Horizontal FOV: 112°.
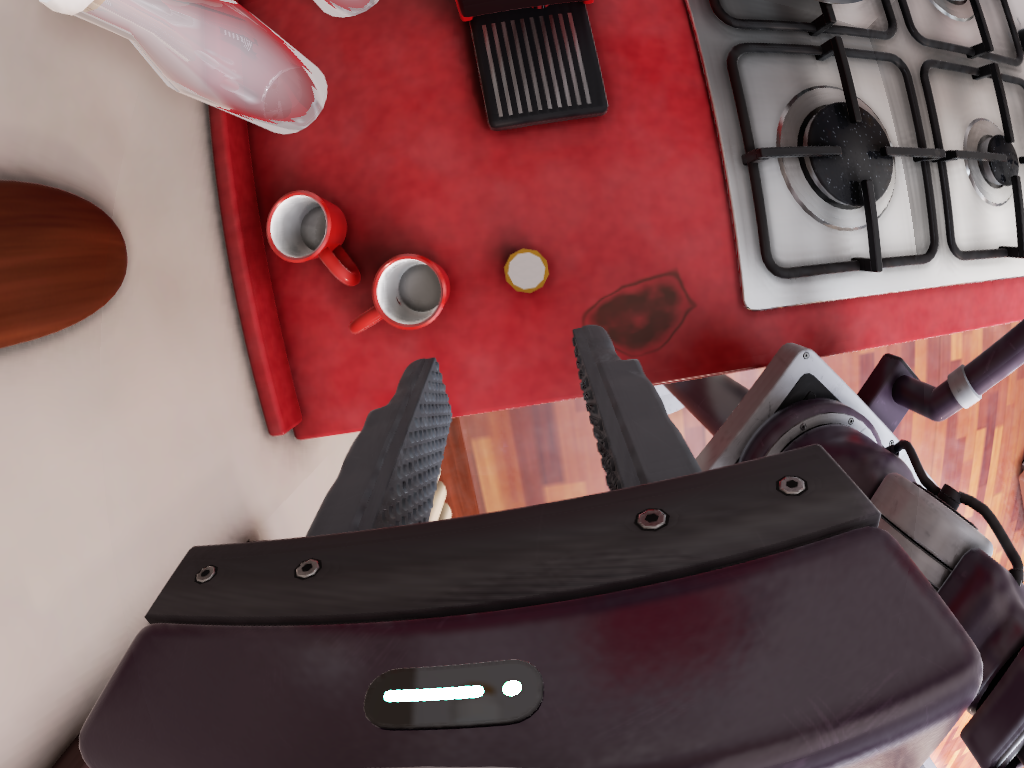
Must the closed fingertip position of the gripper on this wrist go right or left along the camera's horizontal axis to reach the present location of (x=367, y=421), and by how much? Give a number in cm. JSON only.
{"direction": "left", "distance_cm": 4.0}

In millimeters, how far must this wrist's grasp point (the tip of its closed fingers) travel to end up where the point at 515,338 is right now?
265

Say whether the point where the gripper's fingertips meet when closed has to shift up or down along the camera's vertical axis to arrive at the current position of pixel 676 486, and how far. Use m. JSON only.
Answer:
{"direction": "down", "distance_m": 0.019}

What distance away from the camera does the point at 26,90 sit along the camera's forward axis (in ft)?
0.556

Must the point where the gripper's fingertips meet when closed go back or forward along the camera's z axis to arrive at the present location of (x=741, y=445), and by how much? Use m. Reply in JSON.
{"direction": "forward", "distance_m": 0.173}

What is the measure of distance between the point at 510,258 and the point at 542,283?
3.2 centimetres

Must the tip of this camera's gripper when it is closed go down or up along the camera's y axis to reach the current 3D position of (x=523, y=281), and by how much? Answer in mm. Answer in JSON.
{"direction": "up", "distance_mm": 78}

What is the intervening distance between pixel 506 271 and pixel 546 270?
0.104 ft

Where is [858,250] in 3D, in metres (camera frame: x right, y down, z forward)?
(0.327, -0.126, 0.410)

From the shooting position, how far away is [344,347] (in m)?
0.456

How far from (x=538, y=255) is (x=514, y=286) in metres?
0.031

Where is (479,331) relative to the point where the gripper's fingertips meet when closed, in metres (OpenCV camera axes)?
(-0.027, -0.041, 0.263)

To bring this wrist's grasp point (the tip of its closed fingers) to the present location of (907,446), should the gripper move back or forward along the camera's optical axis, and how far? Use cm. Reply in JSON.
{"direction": "forward", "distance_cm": 7.6}

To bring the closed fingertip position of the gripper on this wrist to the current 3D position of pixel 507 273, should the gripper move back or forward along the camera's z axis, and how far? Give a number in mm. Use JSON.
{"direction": "forward", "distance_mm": 225}

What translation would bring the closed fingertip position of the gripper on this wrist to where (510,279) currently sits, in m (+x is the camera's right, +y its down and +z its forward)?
(-0.001, -0.079, 0.226)

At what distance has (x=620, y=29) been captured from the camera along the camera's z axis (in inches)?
14.95

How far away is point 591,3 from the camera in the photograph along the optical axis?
37.4cm

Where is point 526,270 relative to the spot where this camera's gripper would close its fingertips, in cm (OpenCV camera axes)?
(1.2, -8.6, 22.3)

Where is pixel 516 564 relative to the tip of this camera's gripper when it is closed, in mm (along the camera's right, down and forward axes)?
(1, 27, -121)

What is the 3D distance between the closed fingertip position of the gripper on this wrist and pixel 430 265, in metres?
0.221
